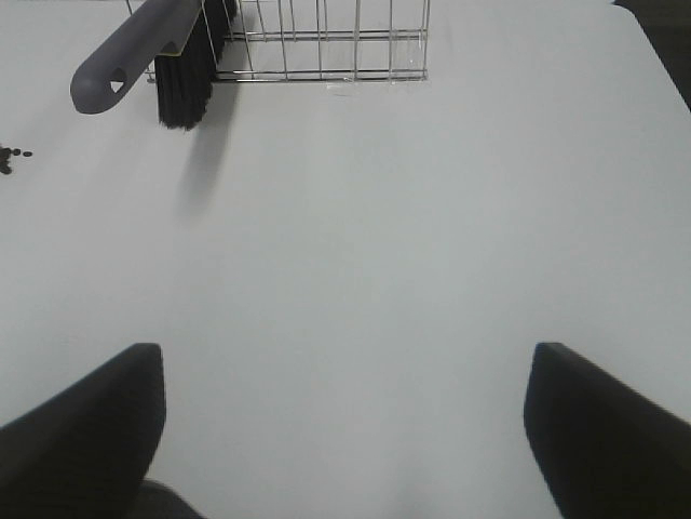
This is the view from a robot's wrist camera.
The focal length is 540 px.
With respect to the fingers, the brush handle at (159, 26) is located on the left.
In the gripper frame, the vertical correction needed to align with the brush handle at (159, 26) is eight centimetres up.
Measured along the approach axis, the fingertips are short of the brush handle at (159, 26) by thirty-seven centimetres.
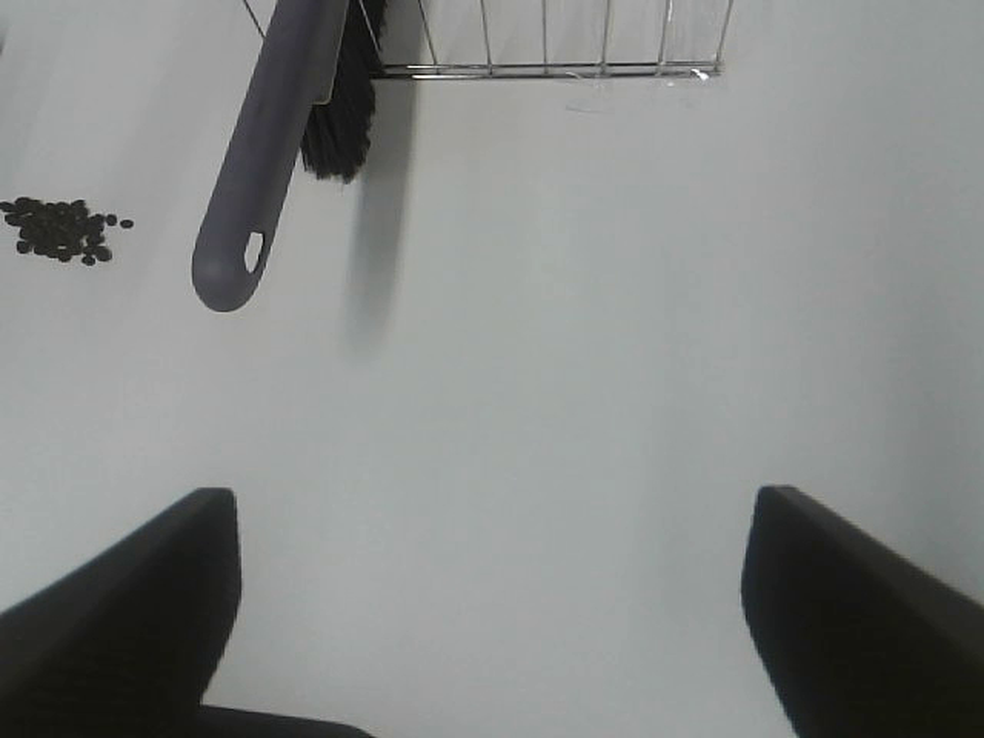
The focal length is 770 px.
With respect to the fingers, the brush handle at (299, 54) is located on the left.
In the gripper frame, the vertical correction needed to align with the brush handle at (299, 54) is seven centimetres up.
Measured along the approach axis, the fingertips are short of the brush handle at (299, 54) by thirty-three centimetres.
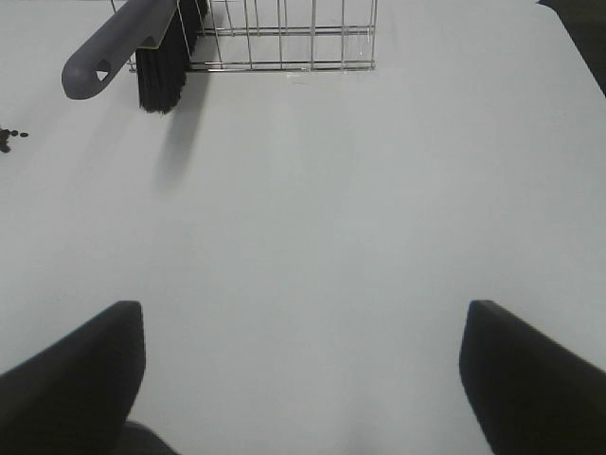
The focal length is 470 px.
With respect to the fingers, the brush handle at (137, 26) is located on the left.
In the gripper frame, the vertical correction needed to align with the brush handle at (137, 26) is seven centimetres up.
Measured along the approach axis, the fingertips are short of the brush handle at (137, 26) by thirty-seven centimetres.
